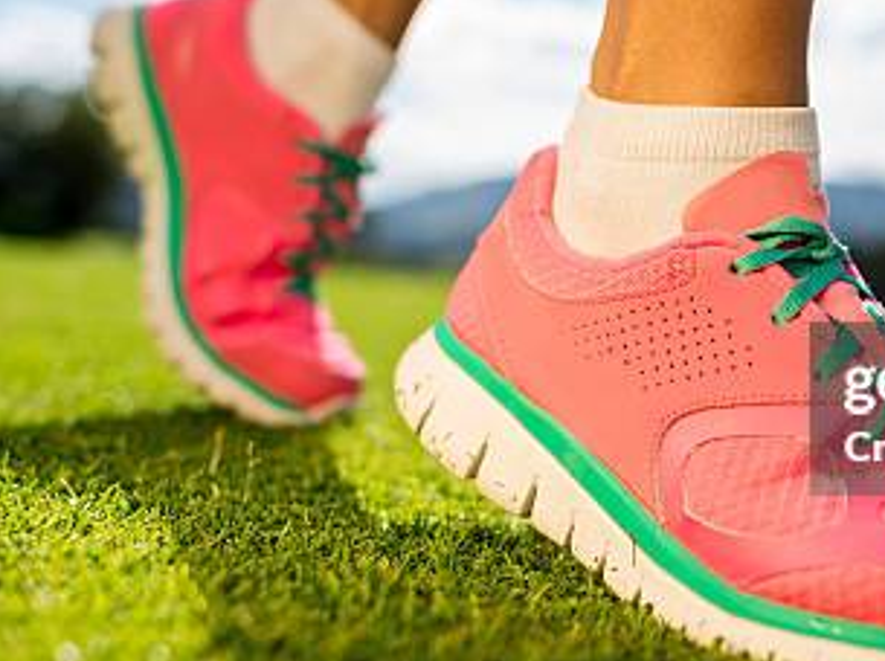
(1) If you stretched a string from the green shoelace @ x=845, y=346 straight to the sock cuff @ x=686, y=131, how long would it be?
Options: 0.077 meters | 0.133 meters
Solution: 0.077 meters
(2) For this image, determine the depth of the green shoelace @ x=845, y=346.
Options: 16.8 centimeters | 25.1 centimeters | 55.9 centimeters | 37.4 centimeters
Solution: 55.9 centimeters
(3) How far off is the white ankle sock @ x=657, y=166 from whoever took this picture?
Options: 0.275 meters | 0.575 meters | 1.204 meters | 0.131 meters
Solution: 0.575 meters
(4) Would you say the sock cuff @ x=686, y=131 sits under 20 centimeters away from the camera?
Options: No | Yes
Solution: No
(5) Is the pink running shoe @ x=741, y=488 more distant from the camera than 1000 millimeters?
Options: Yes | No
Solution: No
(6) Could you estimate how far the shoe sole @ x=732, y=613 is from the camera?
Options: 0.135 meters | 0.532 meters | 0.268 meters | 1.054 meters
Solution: 0.532 meters
